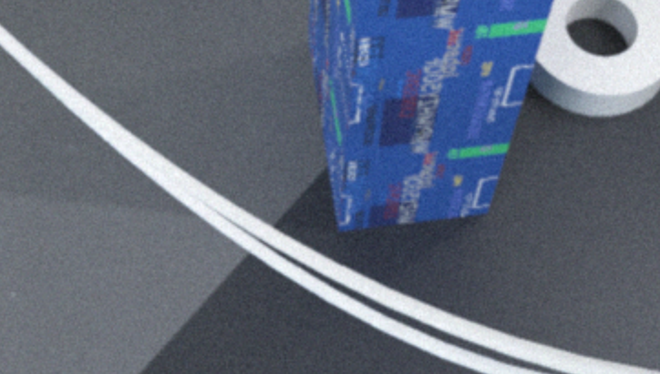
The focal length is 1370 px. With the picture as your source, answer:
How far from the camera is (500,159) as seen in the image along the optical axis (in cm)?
51.9

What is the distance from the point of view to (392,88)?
0.456 meters

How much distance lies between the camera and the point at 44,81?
1.334ft

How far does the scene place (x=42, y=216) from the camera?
0.560m

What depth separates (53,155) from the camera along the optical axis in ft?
1.875
